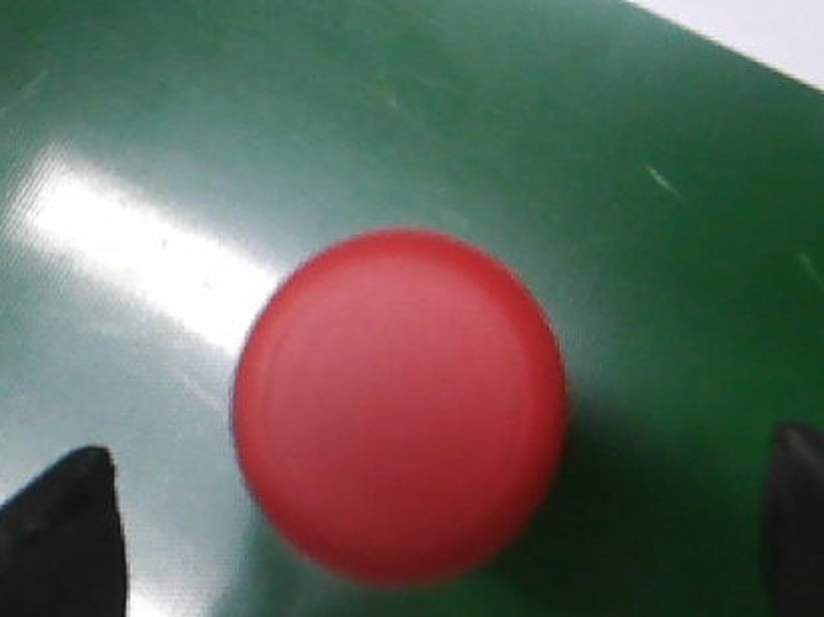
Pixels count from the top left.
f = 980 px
(1) Give me the width of the red button, please. (in cm)
Solution: 3.8
(2) Depth estimate for the red button, please. (in cm)
Solution: 10.9
